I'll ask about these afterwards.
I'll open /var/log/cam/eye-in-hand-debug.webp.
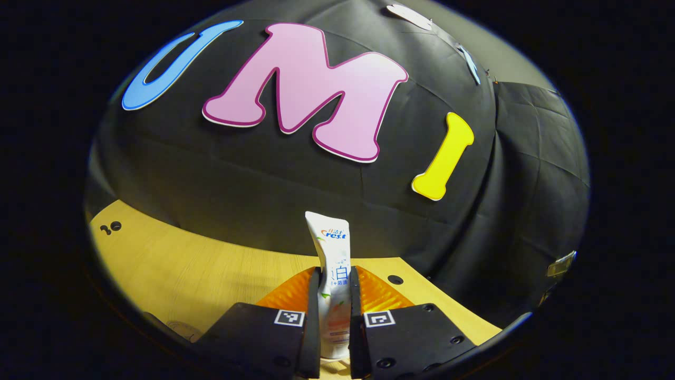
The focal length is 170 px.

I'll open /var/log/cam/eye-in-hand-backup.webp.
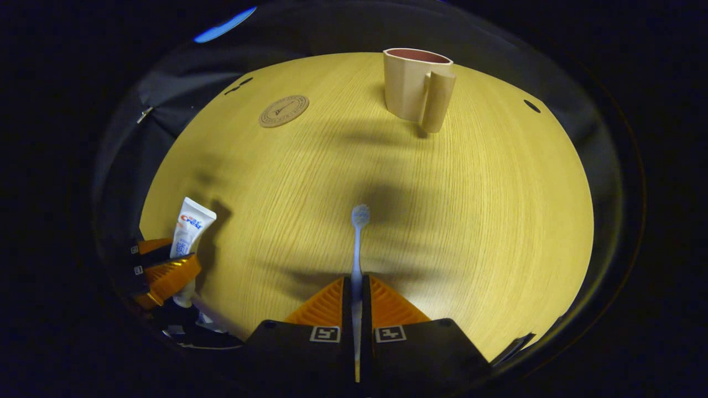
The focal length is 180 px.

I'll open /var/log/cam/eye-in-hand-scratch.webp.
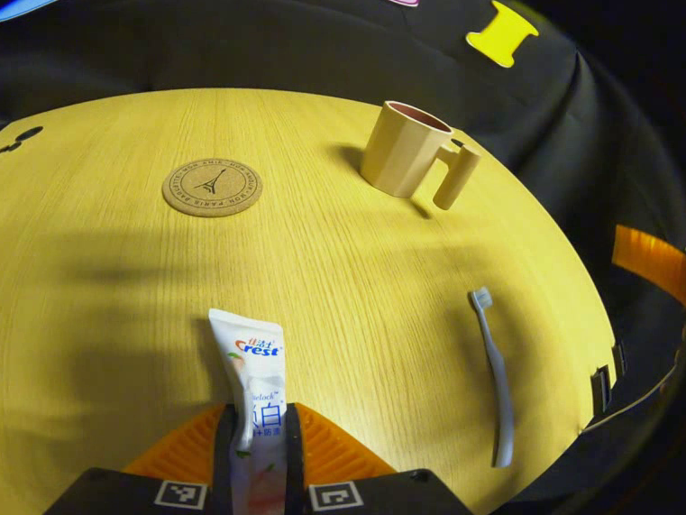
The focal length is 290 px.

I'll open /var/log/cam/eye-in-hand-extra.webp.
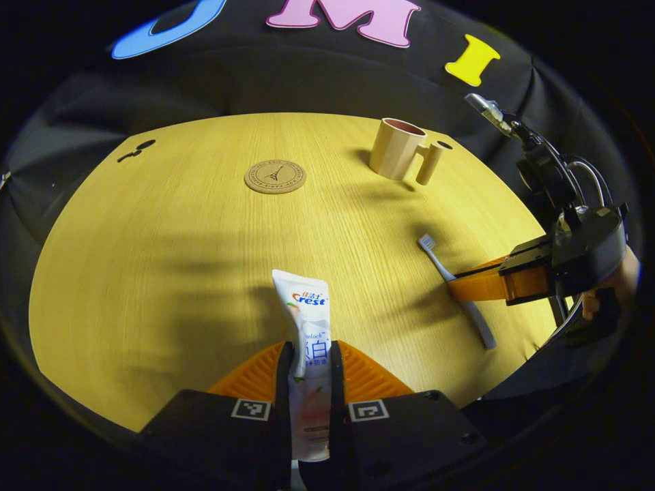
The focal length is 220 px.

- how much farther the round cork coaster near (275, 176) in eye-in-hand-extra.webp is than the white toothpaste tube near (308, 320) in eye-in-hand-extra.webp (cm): 16.8
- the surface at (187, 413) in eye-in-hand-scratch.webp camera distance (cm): 11.8
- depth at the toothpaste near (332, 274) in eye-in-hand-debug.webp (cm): 11.4
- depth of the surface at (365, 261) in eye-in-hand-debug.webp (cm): 48.2
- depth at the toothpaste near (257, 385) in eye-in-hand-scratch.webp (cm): 11.6
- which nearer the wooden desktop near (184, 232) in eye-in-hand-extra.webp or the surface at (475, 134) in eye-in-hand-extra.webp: wooden desktop near (184, 232) in eye-in-hand-extra.webp
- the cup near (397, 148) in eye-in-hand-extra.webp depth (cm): 29.2
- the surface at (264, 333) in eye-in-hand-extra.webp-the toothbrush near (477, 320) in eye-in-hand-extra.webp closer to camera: surface at (264, 333) in eye-in-hand-extra.webp
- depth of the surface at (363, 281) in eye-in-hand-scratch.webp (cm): 22.0
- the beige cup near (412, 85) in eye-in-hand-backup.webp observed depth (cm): 14.0
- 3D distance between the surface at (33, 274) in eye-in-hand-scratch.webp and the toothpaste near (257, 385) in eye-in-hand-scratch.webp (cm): 19.5
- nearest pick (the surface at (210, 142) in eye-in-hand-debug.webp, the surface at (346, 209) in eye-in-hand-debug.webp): surface at (210, 142) in eye-in-hand-debug.webp
